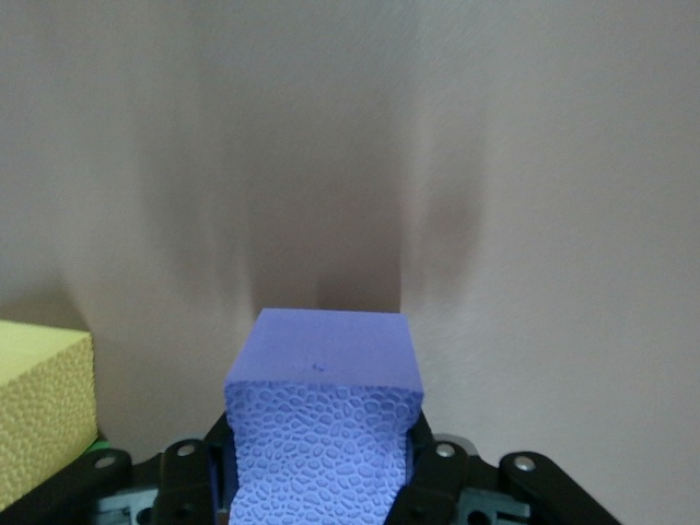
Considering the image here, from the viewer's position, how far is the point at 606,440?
7.89 inches

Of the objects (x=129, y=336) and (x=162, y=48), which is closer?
(x=162, y=48)

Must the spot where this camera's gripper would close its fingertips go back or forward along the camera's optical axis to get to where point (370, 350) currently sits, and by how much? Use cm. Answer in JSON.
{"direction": "back", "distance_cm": 1.9}

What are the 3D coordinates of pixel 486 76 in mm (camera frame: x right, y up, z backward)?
(52, 75, -164)

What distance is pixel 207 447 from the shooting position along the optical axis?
0.117 metres

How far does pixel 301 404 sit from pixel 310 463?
0.021m

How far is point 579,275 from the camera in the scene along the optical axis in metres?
0.182

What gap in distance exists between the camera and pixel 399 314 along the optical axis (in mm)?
176

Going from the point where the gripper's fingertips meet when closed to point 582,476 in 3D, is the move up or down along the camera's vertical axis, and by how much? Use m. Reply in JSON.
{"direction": "down", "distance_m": 0.041}

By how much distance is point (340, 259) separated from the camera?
187mm

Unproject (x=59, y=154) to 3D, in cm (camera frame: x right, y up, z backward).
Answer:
(-12.8, 4.9, -18.3)

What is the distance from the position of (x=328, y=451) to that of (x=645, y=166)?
163mm

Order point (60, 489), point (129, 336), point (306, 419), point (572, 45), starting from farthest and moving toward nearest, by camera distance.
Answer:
point (129, 336) > point (572, 45) > point (306, 419) > point (60, 489)

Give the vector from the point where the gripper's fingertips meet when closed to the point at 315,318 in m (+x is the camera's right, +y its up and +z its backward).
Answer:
(-0.005, 0.042, -0.002)

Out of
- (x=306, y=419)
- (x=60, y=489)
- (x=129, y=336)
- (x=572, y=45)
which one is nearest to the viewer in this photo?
(x=60, y=489)

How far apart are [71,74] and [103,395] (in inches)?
5.93

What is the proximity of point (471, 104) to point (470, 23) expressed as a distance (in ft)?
0.096

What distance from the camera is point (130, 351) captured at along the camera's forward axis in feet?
0.676

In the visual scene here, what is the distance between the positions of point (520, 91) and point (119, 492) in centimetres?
18.5

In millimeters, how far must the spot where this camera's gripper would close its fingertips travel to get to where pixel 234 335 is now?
65

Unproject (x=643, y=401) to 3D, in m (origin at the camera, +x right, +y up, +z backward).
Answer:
(0.134, -0.062, -0.194)

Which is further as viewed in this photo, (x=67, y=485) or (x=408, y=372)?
(x=408, y=372)

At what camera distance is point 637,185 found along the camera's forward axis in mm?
171

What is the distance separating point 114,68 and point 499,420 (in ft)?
0.757

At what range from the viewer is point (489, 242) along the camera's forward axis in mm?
181

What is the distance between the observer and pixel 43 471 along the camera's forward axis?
0.184 metres

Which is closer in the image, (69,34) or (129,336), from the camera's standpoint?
(69,34)
